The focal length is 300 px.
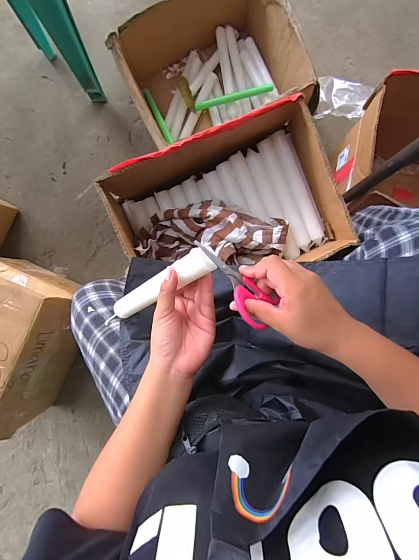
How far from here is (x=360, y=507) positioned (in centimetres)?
20.4

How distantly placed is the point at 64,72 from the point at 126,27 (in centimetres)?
35.5

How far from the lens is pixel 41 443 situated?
3.273 feet

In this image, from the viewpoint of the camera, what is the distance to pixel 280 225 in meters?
0.562

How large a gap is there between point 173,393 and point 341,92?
95.5 centimetres

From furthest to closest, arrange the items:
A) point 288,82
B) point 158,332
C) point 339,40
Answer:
point 339,40 → point 288,82 → point 158,332

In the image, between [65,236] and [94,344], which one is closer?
[94,344]

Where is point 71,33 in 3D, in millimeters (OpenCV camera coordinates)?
(-353, -630, 768)

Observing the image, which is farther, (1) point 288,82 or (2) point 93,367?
(1) point 288,82

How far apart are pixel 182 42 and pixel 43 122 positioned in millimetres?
528

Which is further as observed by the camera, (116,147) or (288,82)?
(116,147)

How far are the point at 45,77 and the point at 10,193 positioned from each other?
41.3cm

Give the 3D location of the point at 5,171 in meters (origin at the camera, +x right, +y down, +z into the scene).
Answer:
(-0.701, -0.373, 1.032)

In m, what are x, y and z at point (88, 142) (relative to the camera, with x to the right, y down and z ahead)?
(-0.407, -0.462, 1.013)

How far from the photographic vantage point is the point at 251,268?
319mm

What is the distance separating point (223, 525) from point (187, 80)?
105.9cm

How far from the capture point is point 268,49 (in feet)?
3.010

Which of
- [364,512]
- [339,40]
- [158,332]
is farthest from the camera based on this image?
[339,40]

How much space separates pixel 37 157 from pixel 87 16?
504 millimetres

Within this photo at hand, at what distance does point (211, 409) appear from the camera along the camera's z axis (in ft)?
1.204

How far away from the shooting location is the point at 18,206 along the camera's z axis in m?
1.017

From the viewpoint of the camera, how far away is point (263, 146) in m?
0.568

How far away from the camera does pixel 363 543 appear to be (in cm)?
18.7
